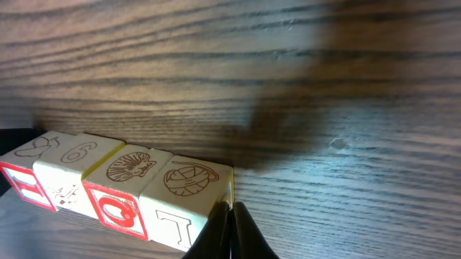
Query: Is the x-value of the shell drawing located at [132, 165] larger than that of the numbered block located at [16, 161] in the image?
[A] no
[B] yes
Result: [B]
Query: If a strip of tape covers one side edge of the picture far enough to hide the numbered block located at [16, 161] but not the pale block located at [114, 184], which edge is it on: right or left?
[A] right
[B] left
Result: [B]
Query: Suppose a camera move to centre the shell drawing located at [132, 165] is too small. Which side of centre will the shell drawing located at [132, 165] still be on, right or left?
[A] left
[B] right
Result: [A]
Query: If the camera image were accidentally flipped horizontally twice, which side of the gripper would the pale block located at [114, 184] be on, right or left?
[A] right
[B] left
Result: [B]
